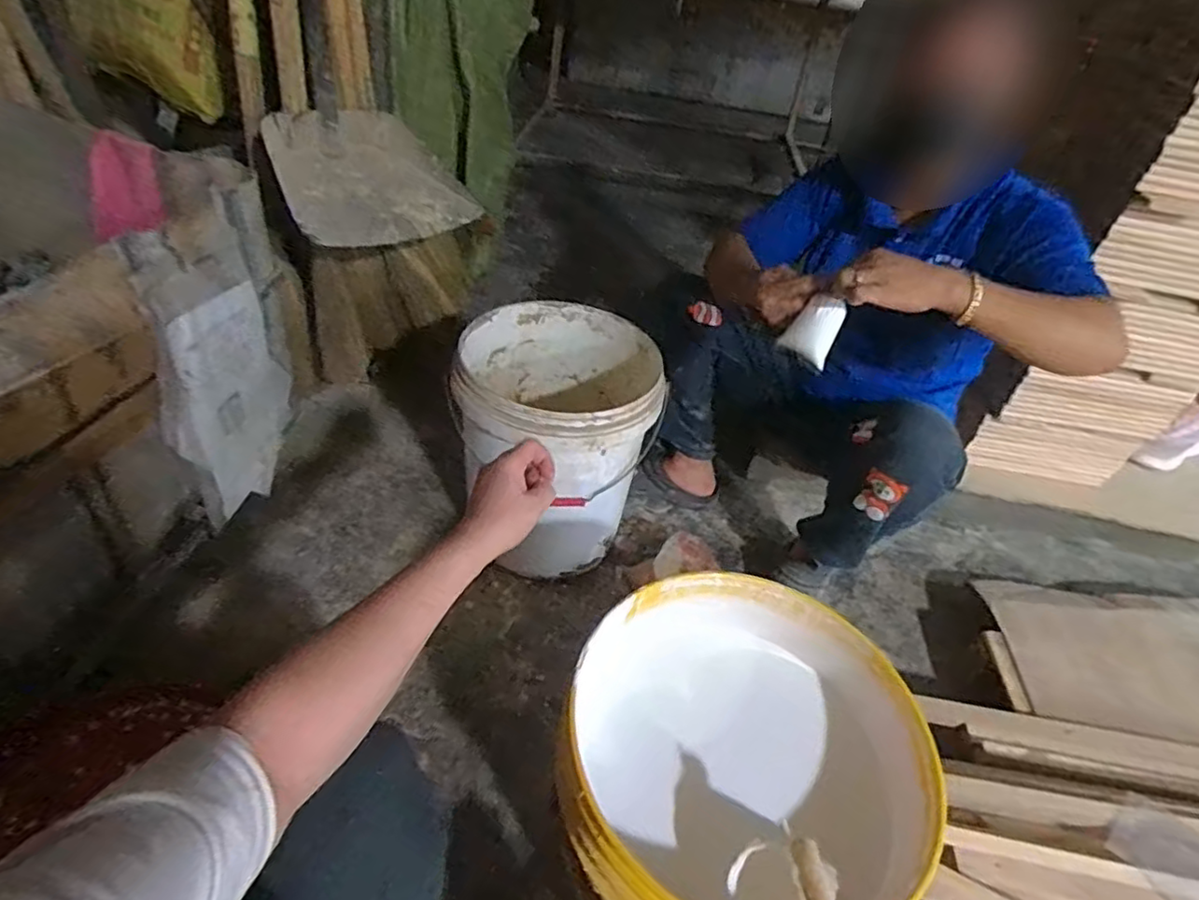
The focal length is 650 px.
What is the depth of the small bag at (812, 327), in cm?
82.0
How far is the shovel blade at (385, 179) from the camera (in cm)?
105.3
